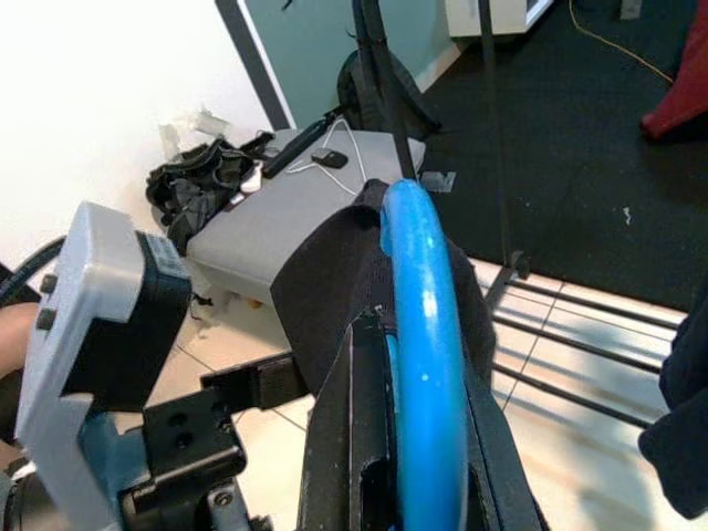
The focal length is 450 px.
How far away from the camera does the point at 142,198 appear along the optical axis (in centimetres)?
115.2

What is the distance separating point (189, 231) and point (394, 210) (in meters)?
1.114

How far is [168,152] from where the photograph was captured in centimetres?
114.7

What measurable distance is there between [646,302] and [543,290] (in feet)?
0.775

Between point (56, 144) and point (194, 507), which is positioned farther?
point (56, 144)

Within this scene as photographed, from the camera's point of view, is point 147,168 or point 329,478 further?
point 147,168

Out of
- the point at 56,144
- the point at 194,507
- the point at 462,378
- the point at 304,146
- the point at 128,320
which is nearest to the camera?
the point at 462,378

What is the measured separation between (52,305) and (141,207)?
114.8 cm

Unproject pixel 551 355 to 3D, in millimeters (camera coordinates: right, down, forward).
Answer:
(449, 216, 1013)

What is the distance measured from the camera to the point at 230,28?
3.962ft

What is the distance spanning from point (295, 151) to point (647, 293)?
0.948 metres

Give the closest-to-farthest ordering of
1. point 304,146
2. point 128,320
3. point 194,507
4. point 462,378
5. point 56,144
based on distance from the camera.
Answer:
1. point 462,378
2. point 128,320
3. point 194,507
4. point 56,144
5. point 304,146

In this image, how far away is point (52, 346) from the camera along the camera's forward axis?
108mm

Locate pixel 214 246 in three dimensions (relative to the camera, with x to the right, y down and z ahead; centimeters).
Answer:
(-32.8, -3.4, 104.7)

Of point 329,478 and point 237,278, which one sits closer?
point 329,478

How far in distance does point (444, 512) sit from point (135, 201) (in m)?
1.241

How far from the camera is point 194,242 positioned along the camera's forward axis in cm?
109.9

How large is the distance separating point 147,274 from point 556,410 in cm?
99.2

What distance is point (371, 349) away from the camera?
84 mm

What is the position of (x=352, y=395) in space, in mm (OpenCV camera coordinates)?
(0, 22, 74)

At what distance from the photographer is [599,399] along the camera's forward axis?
0.920m

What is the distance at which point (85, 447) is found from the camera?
0.413 ft

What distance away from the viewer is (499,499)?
0.063 metres
